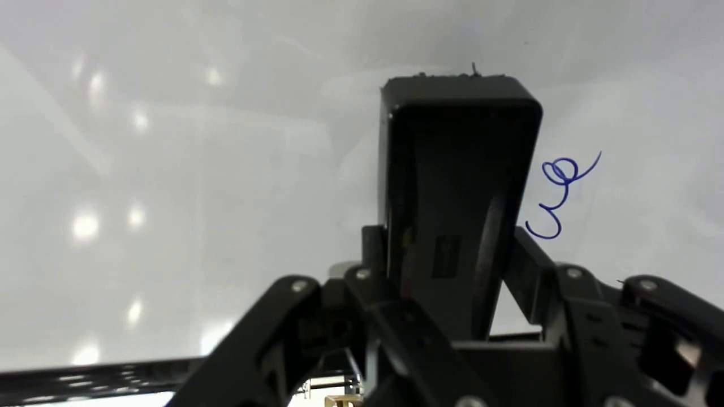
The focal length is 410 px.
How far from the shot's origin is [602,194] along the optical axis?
269mm

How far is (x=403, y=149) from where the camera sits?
0.411ft

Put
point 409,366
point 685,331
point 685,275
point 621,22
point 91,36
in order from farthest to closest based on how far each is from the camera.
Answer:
point 685,275
point 621,22
point 91,36
point 685,331
point 409,366

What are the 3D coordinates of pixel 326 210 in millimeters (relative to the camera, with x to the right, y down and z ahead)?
(-22, 3, 233)

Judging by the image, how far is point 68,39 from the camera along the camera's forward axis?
0.174 meters

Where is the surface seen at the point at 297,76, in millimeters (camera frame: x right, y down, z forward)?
(-32, -61, 199)

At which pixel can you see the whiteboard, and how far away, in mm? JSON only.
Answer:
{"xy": [170, 170], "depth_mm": 205}

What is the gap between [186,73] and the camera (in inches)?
7.41

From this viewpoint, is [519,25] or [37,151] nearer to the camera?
[37,151]

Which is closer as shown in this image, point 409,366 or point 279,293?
point 409,366

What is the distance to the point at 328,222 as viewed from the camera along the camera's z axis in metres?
0.237

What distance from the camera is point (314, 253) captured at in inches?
9.59

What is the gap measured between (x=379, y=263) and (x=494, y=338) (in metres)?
0.219

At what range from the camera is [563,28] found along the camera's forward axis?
0.217 metres

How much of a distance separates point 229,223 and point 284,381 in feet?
0.455

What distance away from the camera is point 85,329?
0.233m

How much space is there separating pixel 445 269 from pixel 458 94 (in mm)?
63
